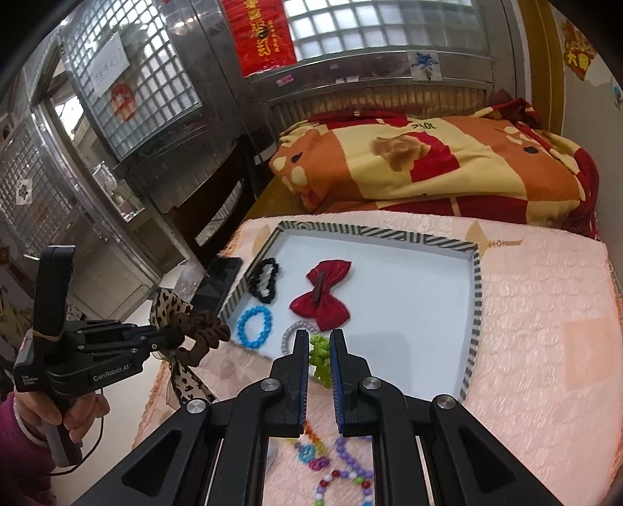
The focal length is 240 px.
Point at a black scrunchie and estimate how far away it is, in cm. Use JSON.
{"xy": [254, 281], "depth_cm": 36.9}
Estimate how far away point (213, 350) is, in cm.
33.0
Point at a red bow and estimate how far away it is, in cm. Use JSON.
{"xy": [319, 304], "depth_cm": 31.5}
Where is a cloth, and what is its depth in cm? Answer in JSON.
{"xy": [490, 164], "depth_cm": 26.5}
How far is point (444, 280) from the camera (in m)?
0.30
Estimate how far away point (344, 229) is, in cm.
37.0
